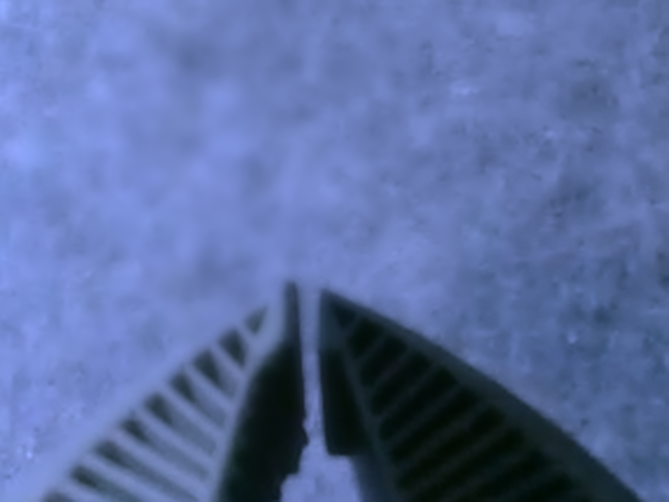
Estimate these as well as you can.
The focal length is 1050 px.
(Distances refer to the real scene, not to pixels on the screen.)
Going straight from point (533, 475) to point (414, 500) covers 0.011 m.
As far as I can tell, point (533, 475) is 0.096 m from the camera.
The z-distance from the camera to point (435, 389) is 0.110 m.
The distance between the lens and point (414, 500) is 0.096 m.
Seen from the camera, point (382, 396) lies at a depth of 0.111 m.
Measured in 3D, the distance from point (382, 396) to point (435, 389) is 0.006 m.
